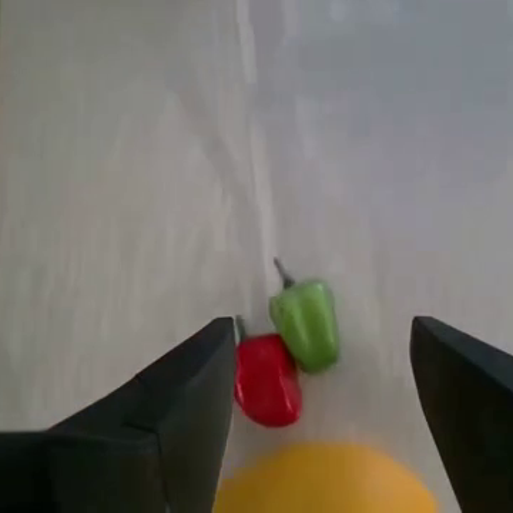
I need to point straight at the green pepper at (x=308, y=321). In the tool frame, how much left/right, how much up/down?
0.1 inches to the left / 1.1 inches down
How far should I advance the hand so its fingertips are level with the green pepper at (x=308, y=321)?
2.3 inches
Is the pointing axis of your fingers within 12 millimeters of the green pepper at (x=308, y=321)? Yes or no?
No
